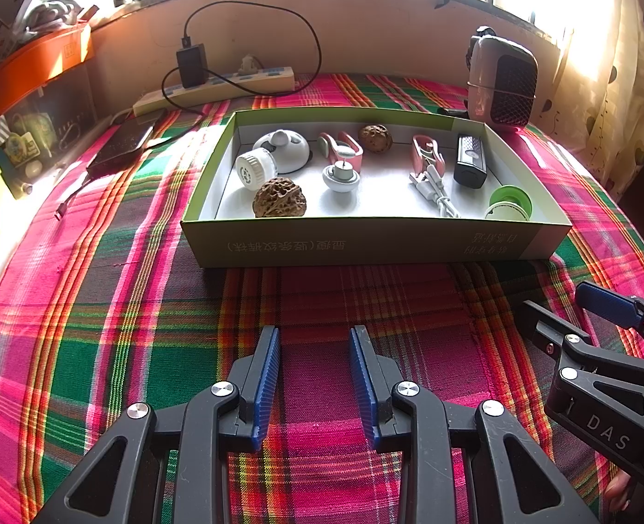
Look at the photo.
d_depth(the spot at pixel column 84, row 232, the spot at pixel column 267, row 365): 83 mm
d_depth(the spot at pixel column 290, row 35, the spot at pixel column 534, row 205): 206 mm
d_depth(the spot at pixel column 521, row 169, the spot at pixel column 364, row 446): 87 mm
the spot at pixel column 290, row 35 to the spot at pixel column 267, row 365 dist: 521 mm
